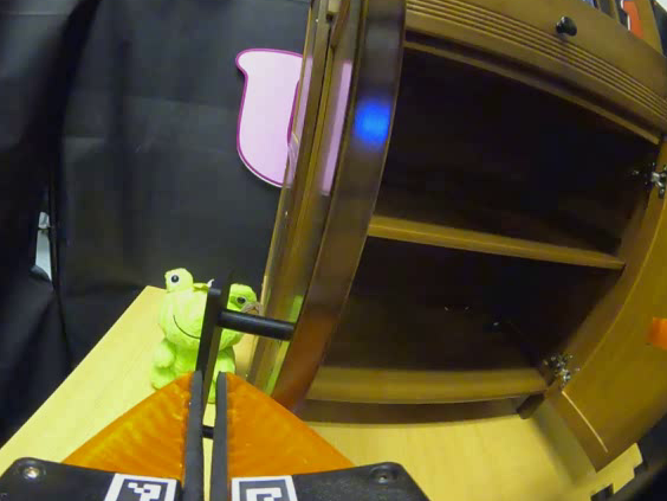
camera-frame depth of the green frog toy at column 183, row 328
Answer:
About 52.0 centimetres from the camera.
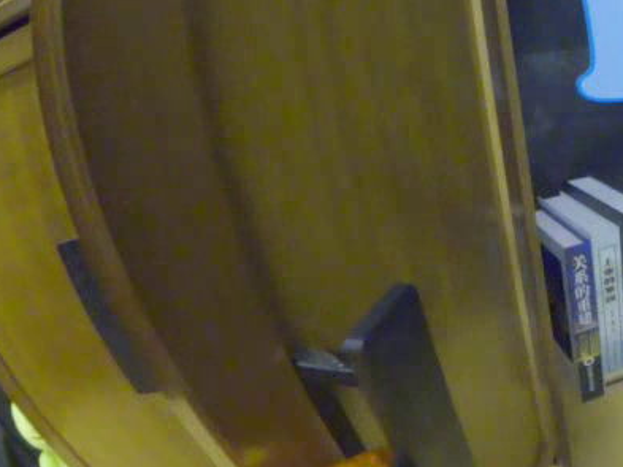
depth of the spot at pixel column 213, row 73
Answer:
About 12.4 centimetres from the camera.
